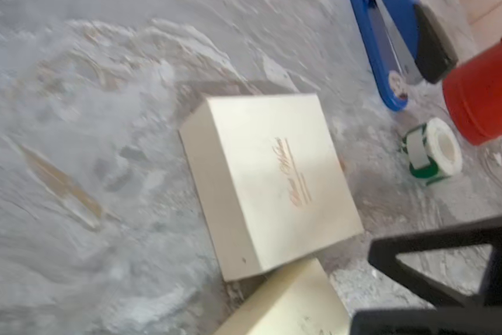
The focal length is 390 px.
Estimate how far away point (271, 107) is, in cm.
23.1
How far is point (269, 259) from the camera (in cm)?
20.2
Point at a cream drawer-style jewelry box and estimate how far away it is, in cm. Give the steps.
Pixel: (268, 176)
Edge pixels: (243, 96), (295, 259)
Span in pixels = sqrt((295 - 243)**2 + (259 - 96)**2) = 171 px
Actual span ~ 8.9 cm
Distance from the camera = focal length * actual span / span in pixels = 390 * 8.9 / 171 = 20.3 cm
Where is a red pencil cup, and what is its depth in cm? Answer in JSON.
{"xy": [498, 89], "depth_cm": 39.6}
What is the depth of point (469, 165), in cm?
42.9
